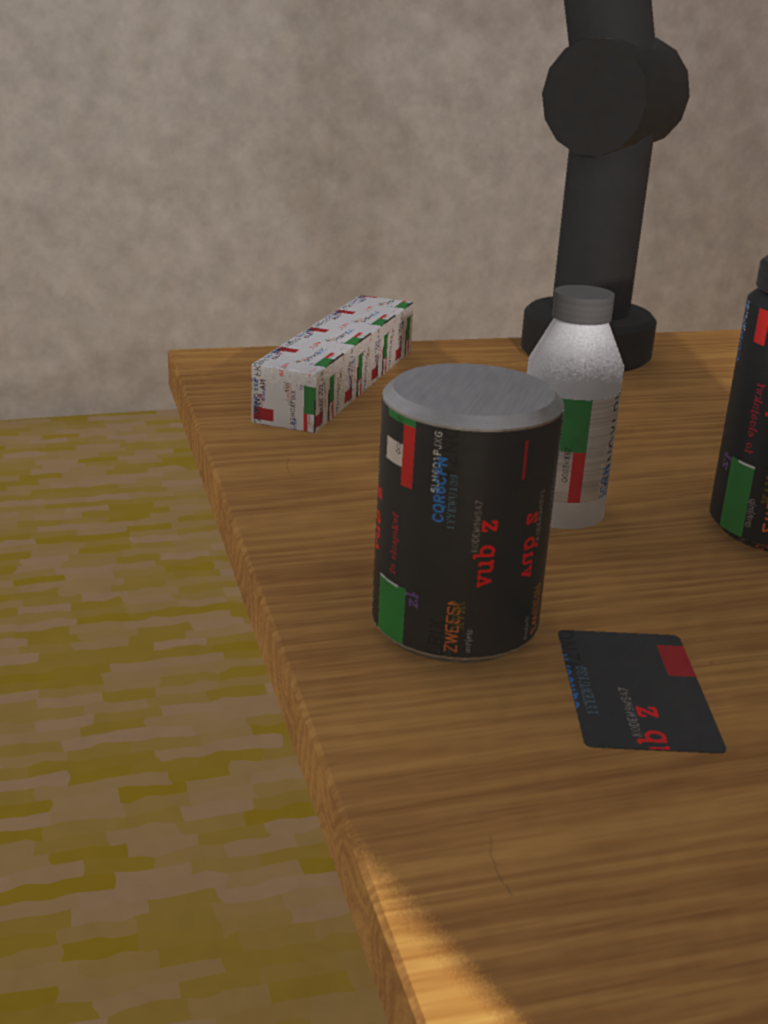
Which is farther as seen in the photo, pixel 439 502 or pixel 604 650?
pixel 604 650

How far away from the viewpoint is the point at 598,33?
792mm

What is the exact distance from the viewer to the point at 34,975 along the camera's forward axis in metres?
1.401

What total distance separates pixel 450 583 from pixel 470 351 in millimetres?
461

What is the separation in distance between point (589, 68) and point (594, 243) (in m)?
0.120

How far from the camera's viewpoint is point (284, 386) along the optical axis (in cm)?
71.7

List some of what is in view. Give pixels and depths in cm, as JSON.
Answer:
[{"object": "box", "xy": [330, 363], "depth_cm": 72.8}, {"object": "bottle", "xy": [587, 397], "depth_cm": 58.3}]

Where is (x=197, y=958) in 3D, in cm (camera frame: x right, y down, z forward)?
(-23.1, 55.2, 143.7)

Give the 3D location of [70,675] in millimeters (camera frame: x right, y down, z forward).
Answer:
(-538, 281, 1994)

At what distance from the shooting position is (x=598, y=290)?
0.590m

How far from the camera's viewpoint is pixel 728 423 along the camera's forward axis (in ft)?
1.967

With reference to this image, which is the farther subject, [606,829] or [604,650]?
[604,650]

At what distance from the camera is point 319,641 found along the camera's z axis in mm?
498

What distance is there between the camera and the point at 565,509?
608 millimetres

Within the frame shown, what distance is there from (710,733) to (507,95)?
9.768 ft

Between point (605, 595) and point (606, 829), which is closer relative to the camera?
point (606, 829)

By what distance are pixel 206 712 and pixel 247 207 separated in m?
1.612

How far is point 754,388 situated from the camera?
1.883ft
